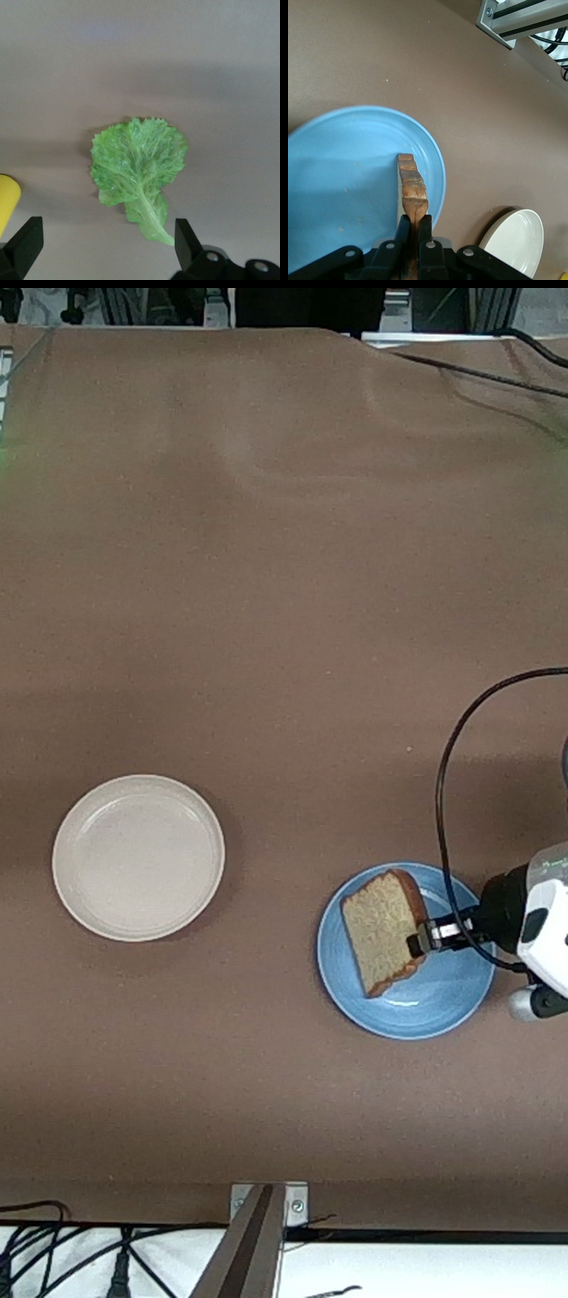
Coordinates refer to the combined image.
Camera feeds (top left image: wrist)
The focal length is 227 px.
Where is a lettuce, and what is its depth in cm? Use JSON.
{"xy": [138, 170], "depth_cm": 25.8}
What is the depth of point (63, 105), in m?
0.238
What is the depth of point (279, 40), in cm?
23.0
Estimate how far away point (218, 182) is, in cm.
30.5
